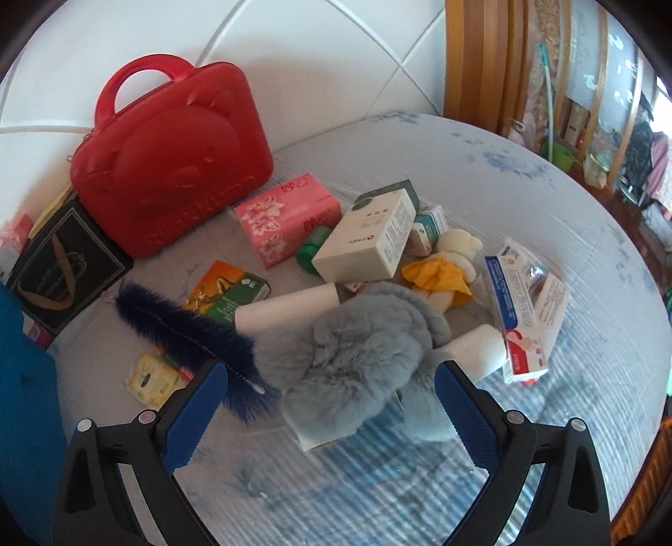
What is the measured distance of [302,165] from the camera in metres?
0.45

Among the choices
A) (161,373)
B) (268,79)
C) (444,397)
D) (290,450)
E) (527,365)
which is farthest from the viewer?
(268,79)

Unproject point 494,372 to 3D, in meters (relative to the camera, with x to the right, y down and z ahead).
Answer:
(0.165, 0.086, 0.212)

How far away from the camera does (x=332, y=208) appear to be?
0.30 meters

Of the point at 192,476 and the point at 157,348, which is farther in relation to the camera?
the point at 157,348

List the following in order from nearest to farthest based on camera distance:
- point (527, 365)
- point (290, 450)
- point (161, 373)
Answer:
point (527, 365), point (290, 450), point (161, 373)

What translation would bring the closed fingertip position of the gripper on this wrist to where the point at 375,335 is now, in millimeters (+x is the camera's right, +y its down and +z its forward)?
(25, -7, 13)

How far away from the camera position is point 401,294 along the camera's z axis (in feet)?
0.67

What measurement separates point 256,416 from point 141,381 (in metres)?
0.14

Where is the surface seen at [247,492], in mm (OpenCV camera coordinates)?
(-80, 196, 178)

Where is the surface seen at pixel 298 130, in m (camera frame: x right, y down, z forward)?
(-0.074, -0.352, 0.504)

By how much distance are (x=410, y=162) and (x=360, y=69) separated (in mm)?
306

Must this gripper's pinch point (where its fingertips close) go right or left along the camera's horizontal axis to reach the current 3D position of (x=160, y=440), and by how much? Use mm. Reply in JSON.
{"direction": "left", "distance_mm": 53}

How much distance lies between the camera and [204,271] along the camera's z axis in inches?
13.13

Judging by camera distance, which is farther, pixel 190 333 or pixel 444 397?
pixel 190 333

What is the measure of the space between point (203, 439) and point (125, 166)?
34.0cm

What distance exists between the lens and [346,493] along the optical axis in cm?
17.3

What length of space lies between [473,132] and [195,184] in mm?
624

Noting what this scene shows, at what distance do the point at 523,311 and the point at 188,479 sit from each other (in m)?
0.38

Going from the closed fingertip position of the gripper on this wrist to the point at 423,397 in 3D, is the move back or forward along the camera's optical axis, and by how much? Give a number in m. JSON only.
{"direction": "forward", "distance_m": 0.029}

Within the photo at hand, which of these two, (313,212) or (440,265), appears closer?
(440,265)

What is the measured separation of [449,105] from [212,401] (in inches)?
33.87

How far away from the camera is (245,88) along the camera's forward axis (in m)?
0.27

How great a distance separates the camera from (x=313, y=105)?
0.48 metres

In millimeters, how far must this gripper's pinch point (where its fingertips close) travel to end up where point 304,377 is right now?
28

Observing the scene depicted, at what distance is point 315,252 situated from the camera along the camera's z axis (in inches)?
10.86

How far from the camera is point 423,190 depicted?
37.0 centimetres
